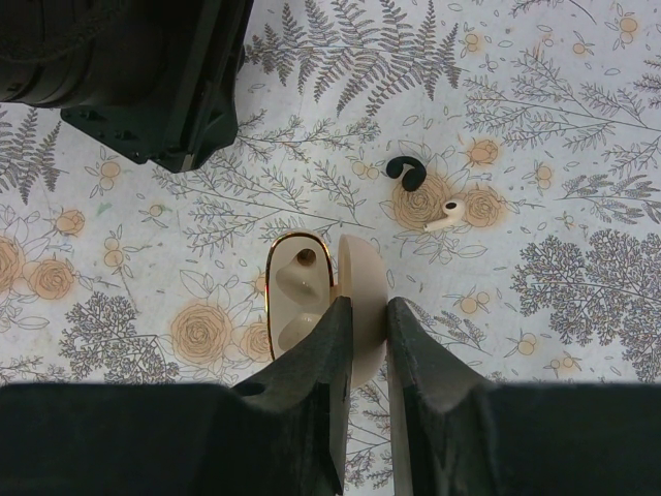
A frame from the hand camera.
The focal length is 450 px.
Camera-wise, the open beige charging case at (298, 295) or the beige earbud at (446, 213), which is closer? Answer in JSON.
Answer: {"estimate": "open beige charging case"}
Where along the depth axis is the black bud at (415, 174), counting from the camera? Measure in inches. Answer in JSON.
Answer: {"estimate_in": 11.5}
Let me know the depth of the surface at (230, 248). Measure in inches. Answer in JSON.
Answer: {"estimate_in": 12.1}
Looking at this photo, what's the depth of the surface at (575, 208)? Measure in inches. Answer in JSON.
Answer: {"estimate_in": 11.6}
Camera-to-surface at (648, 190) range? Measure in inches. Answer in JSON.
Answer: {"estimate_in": 11.5}
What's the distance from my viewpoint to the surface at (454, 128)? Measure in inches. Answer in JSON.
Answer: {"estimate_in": 12.1}
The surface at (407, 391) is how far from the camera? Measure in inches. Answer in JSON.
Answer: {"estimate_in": 2.9}
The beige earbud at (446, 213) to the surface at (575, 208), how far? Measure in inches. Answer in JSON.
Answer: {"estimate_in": 3.6}
